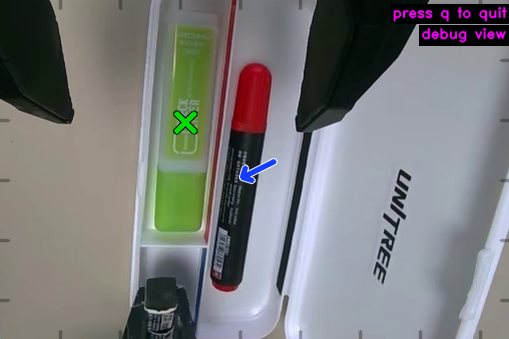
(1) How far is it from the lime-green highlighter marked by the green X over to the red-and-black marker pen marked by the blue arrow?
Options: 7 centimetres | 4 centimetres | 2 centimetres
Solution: 4 centimetres
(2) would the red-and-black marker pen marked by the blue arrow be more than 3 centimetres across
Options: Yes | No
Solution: No
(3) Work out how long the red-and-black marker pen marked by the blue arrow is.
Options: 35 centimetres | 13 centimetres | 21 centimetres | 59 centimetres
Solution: 13 centimetres
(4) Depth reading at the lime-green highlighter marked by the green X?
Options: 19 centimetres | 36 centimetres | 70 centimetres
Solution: 19 centimetres
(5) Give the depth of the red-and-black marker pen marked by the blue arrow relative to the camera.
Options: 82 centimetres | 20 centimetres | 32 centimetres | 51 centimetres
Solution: 20 centimetres
